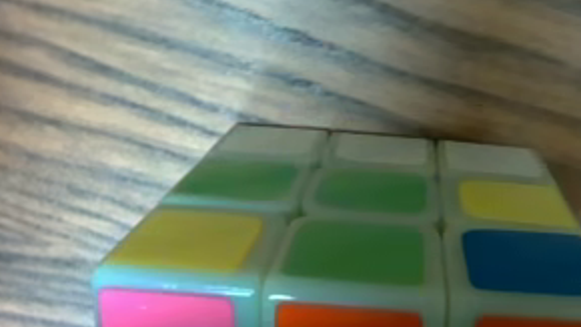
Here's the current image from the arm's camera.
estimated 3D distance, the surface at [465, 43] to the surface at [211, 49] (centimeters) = 4.5
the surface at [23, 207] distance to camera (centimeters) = 13.6
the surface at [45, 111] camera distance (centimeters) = 12.8
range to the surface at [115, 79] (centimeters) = 12.3
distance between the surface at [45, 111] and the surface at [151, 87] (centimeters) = 2.2
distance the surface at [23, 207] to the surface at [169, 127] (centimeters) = 3.7
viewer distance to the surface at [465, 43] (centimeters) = 10.8
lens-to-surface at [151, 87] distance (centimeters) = 12.2
